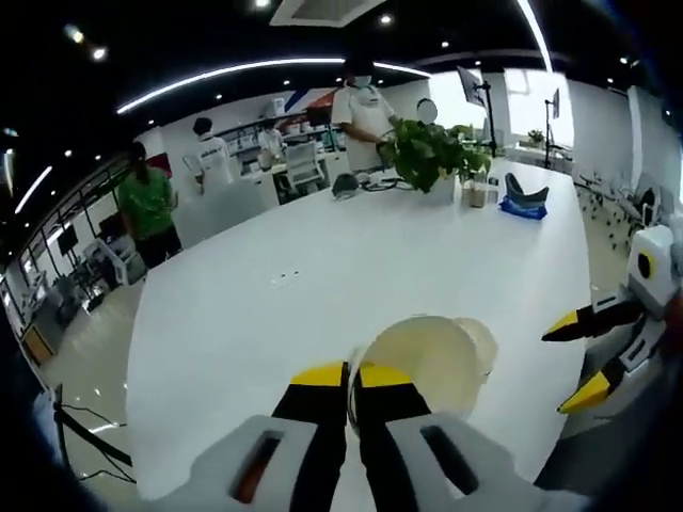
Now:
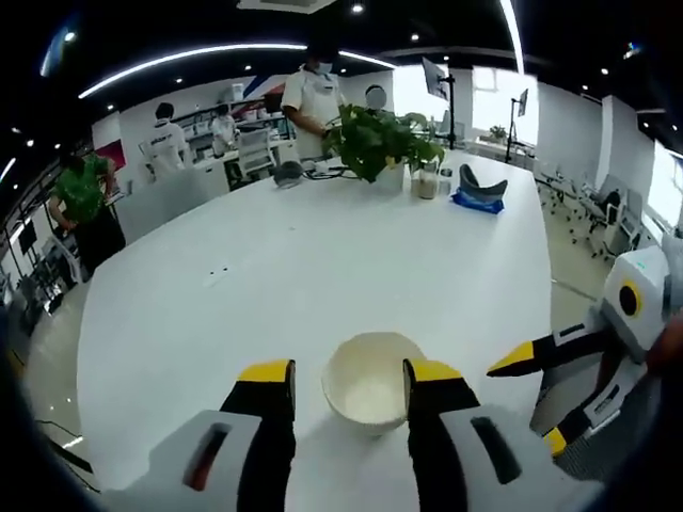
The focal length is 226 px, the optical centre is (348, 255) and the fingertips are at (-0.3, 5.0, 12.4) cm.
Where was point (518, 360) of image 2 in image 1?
[566, 323]
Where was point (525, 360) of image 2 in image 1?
[572, 323]
